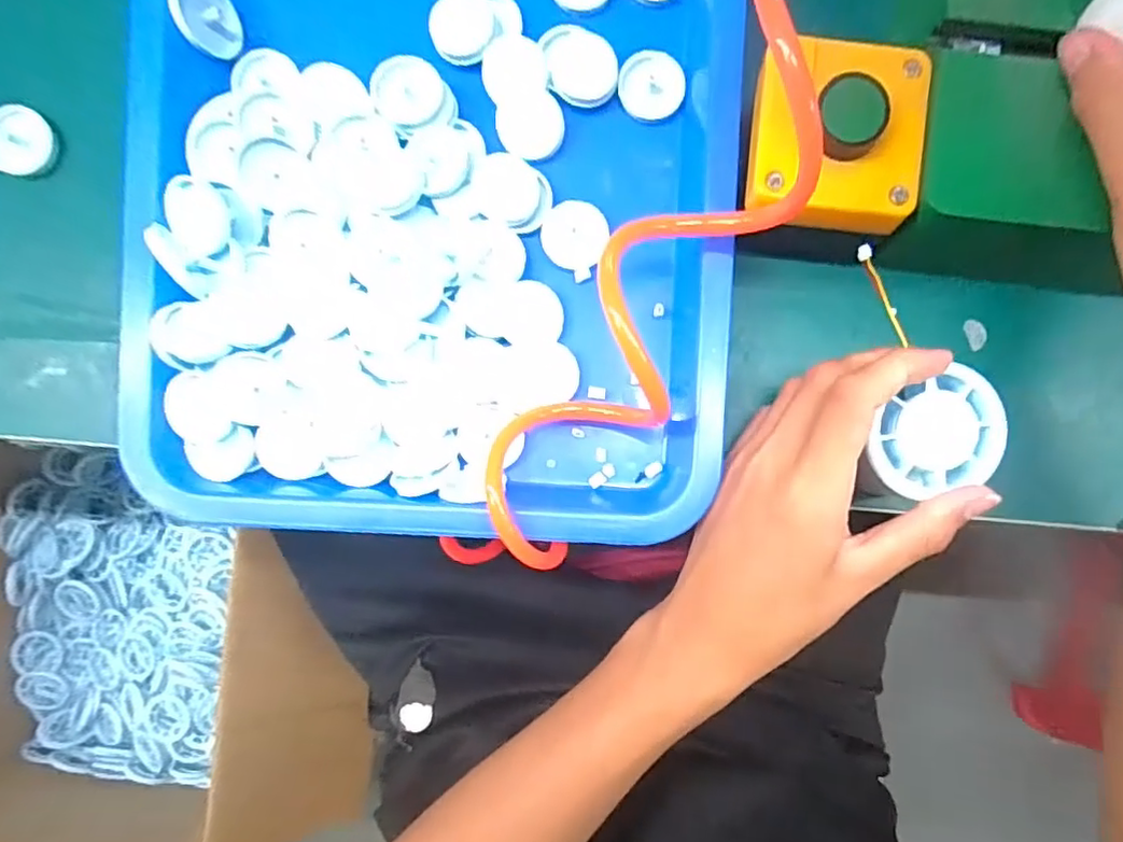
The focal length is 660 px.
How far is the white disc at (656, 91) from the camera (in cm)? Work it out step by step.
Endpoints: (651, 50), (651, 122)
Actual size: about 3.4 cm
Apparent size = 122 - 50 = 72 px
Distance = focal length * actual size / apparent size = 660 * 3.4 / 72 = 31.2 cm
